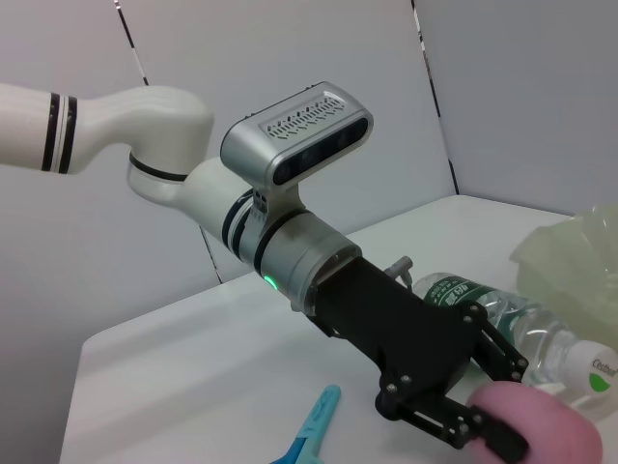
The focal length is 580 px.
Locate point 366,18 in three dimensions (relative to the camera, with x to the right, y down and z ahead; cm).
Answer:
(7.3, -30.7, 84.2)

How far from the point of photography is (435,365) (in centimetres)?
31.6

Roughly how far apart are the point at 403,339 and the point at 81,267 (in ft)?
1.907

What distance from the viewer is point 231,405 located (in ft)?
1.665

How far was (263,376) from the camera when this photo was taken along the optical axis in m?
0.539

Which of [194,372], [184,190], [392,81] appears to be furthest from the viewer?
[392,81]

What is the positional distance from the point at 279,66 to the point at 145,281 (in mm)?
353

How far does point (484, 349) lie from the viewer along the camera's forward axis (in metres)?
0.346

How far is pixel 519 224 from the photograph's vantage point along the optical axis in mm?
720

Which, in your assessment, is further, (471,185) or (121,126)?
(471,185)

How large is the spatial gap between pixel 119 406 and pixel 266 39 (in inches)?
19.95

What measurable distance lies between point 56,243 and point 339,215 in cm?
39.4

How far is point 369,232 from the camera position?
86.9cm

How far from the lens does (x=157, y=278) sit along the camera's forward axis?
819mm

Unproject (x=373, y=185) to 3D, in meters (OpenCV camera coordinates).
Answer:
(0.088, -0.074, 0.894)

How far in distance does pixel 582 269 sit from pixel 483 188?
1.204 feet

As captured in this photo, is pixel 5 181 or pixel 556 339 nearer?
pixel 556 339

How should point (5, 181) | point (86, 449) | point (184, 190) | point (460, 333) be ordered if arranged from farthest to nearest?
1. point (5, 181)
2. point (86, 449)
3. point (184, 190)
4. point (460, 333)

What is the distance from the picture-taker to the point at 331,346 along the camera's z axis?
556mm

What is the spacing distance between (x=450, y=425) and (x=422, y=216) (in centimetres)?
59.2

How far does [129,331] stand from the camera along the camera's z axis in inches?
30.12

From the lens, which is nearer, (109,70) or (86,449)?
(86,449)

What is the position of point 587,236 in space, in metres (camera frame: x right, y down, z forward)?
(0.240, 0.003, 0.521)
